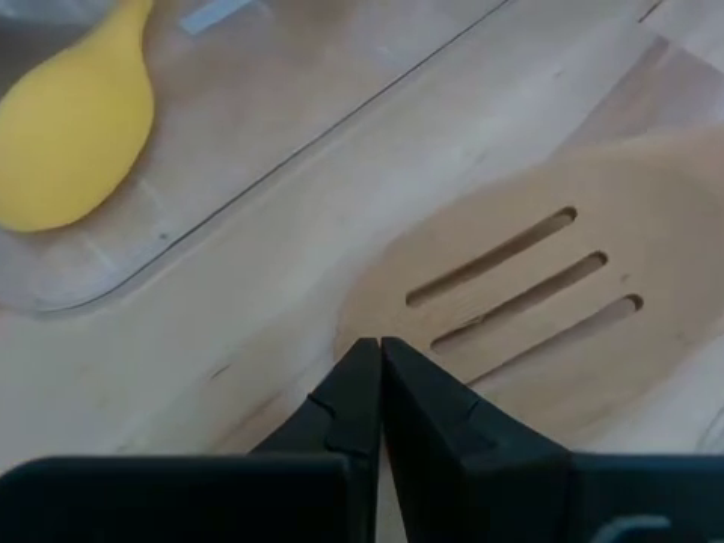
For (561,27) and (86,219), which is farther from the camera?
(561,27)

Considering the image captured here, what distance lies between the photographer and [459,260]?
0.113 m

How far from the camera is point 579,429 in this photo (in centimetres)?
10.2

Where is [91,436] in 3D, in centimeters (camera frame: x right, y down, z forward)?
(-5.6, 3.4, 9.7)

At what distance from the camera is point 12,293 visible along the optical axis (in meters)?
0.108

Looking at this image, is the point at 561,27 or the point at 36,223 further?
the point at 561,27

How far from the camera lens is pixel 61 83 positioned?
0.390 ft

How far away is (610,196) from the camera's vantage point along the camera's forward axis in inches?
4.67

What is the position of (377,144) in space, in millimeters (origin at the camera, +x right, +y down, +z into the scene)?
(4, -33, 126)

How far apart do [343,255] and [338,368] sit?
3.4 cm

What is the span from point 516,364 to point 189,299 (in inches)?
2.90

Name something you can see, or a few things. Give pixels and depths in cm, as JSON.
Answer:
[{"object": "yellow spoon", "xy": [70, 127], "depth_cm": 11.7}]

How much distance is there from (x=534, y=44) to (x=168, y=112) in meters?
0.103

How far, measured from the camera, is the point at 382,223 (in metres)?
0.118

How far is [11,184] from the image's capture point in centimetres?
11.1

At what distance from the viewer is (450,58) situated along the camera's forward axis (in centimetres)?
13.7

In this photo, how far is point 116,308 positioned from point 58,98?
5.6cm
